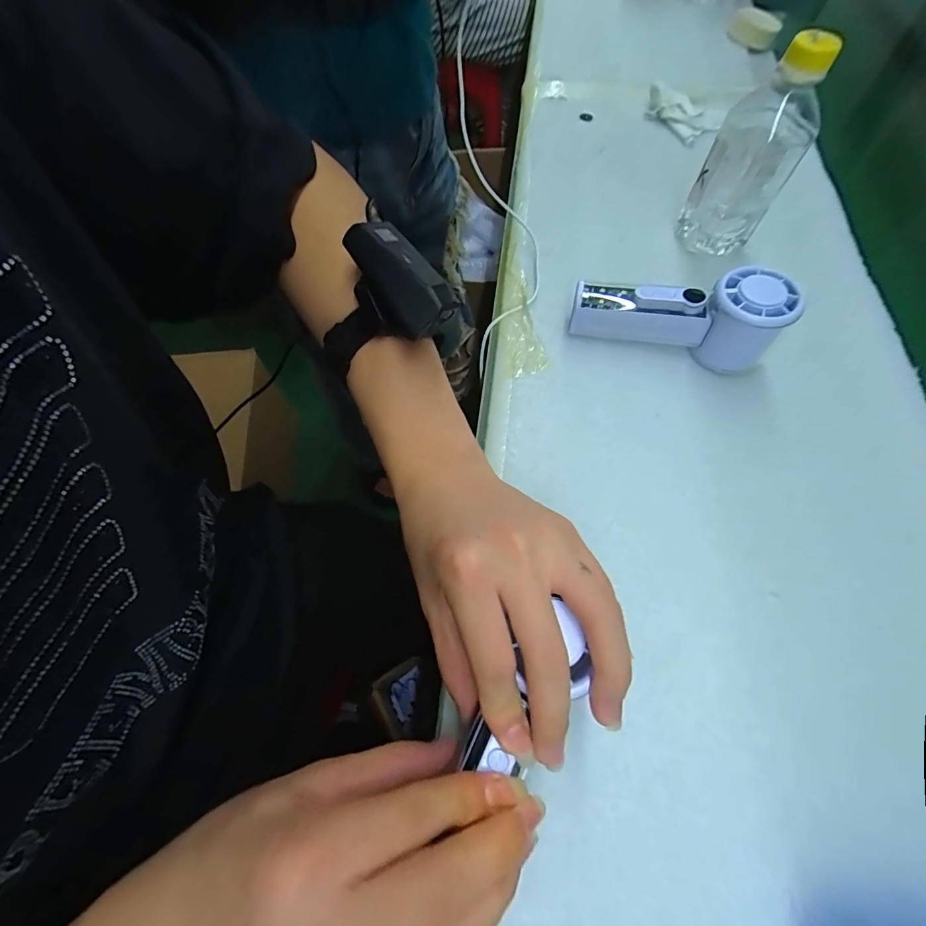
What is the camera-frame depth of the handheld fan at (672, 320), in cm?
32.8
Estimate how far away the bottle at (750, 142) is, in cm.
34.3
